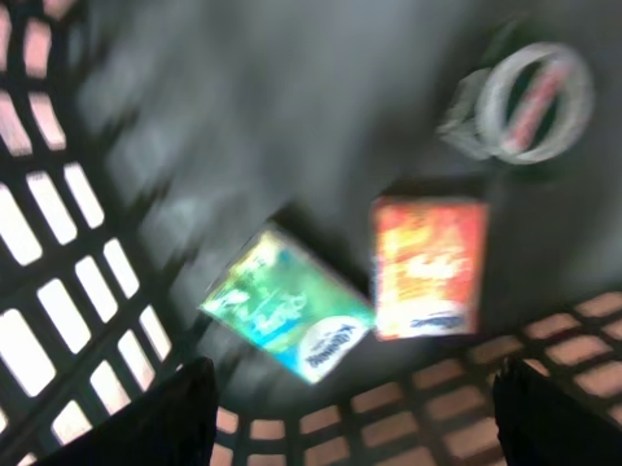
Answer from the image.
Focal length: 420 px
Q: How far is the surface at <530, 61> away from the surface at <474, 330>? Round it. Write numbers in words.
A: fifteen centimetres
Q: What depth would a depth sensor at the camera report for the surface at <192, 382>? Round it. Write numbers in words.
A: nine centimetres
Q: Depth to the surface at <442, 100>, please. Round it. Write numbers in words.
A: twenty-one centimetres
